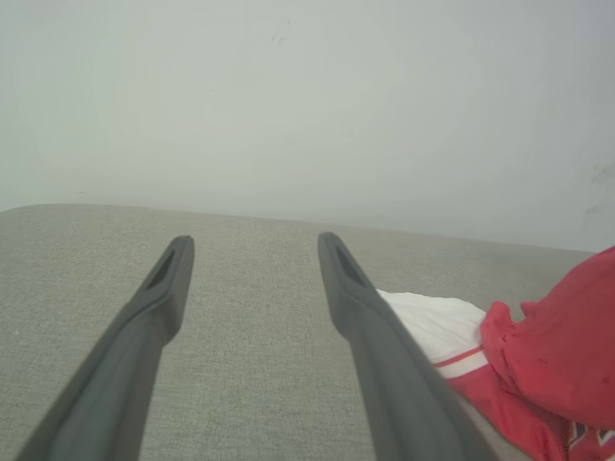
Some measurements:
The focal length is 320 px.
Operator: Which is nearer to the camera, would you say: pixel (378, 419) or pixel (6, 97)?
Robot: pixel (378, 419)
Operator: Which is nearer to the camera, would you say: pixel (573, 216) or pixel (510, 76)?
Robot: pixel (510, 76)
Operator: Which is nearer to the camera, would you say: pixel (591, 204) or pixel (145, 353)?
Robot: pixel (145, 353)
Operator: is pixel (346, 203) further away than 60 inches from cam
Robot: Nope.
Operator: Straight-line distance, pixel (145, 353) to pixel (378, 419)? Use inches. A rough figure will do.
Robot: 2
